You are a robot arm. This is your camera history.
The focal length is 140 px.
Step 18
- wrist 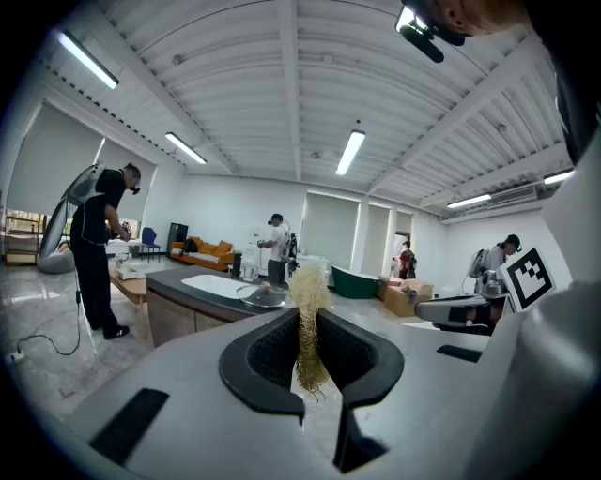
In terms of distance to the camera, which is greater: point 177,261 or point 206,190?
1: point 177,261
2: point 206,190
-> 2
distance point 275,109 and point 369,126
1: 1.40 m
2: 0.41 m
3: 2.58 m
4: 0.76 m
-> 1
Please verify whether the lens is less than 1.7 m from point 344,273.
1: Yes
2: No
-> 2
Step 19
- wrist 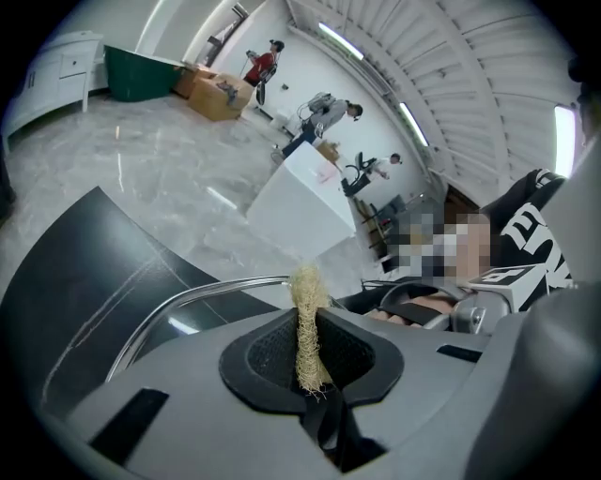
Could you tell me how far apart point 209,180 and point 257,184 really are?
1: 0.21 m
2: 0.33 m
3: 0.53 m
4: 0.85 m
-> 3
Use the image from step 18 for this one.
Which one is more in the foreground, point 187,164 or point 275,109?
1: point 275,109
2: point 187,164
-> 1
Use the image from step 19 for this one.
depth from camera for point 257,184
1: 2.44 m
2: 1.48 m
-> 2
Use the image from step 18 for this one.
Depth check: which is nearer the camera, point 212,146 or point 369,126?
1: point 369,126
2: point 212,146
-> 1
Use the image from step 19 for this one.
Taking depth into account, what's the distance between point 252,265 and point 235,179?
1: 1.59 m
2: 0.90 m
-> 2
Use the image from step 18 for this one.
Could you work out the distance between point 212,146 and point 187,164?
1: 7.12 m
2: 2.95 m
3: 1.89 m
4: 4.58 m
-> 3
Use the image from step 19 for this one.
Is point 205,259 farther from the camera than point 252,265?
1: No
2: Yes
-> 1
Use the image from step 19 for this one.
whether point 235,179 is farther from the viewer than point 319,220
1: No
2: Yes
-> 2
